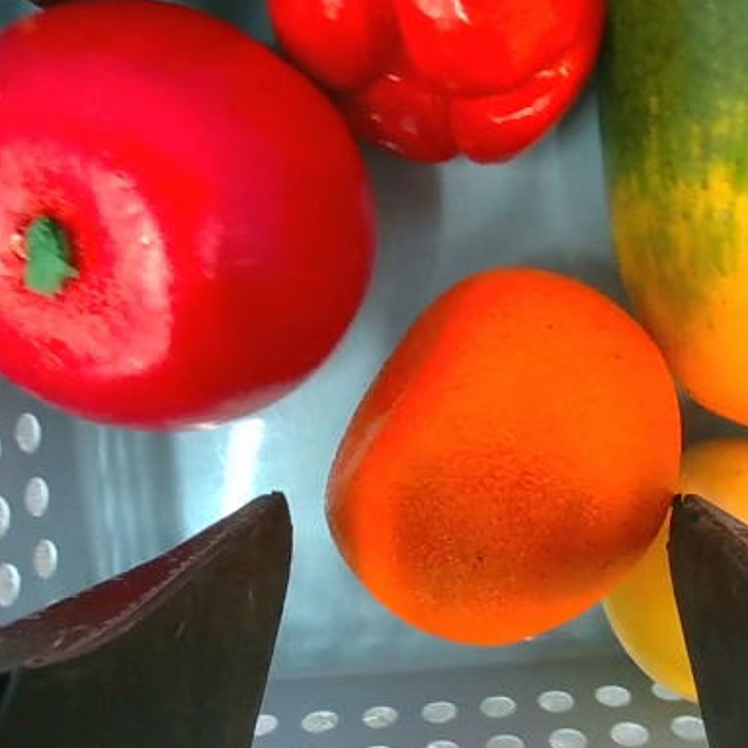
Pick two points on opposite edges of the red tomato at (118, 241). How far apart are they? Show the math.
True size ≈ 7.0 cm
Edge pixels: (8, 379), (271, 51)
Apparent size = √((271 − 8)² + (379 − 51)²) = 420 px
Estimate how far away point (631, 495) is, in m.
0.134
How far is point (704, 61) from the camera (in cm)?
13.4
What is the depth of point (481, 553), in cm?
13.1
